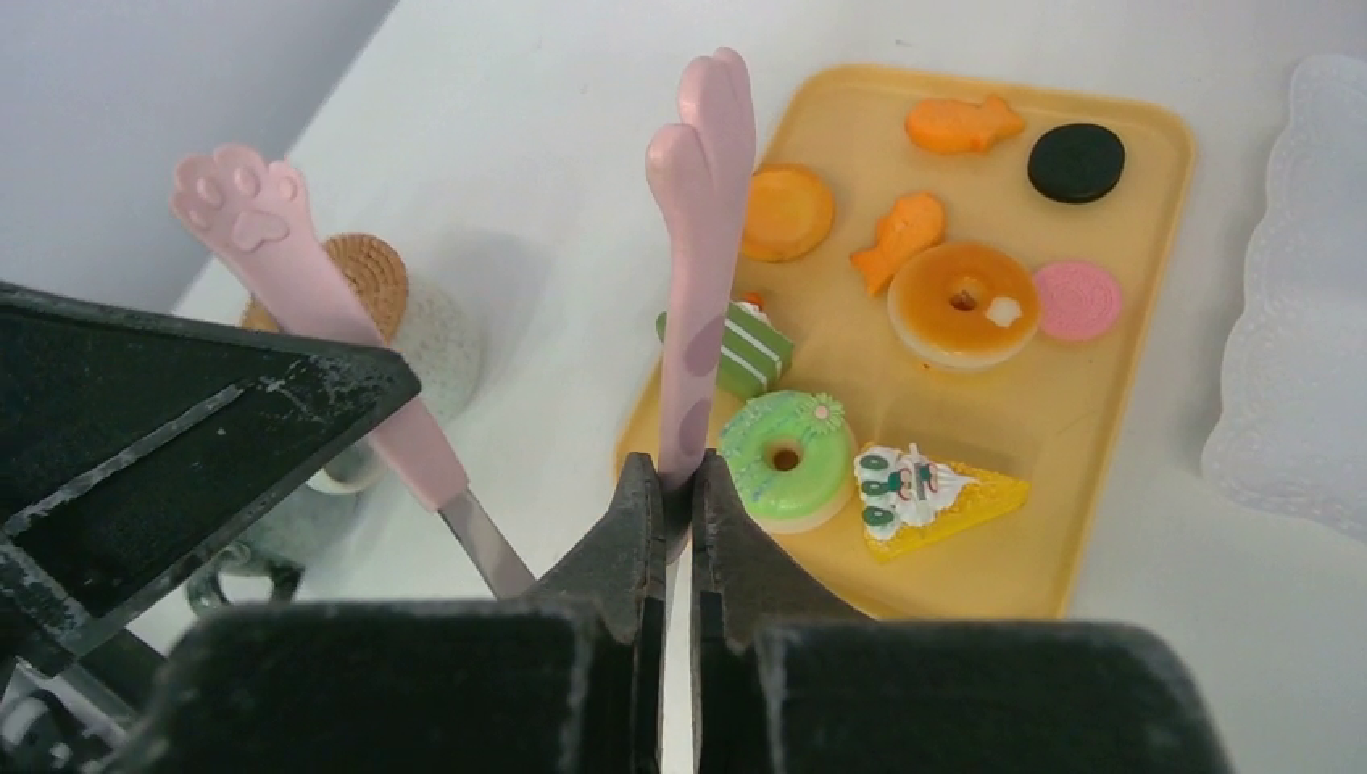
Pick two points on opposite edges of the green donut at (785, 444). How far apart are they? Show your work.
Physical size ≈ 6.5 cm
Opposite edges: (769, 393), (813, 526)
Size in the image = √((813 − 769)² + (526 − 393)²) = 140 px
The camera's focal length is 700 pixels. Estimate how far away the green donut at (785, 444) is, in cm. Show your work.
Distance from the camera = focal length × physical size / size in the image = 700 × 6.5 / 140 = 32.5 cm
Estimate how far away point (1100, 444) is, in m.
0.318
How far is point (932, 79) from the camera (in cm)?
41.6
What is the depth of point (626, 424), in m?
0.385
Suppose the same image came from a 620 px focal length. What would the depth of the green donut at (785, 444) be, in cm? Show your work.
Distance from the camera = focal length × physical size / size in the image = 620 × 6.5 / 140 = 28.8 cm
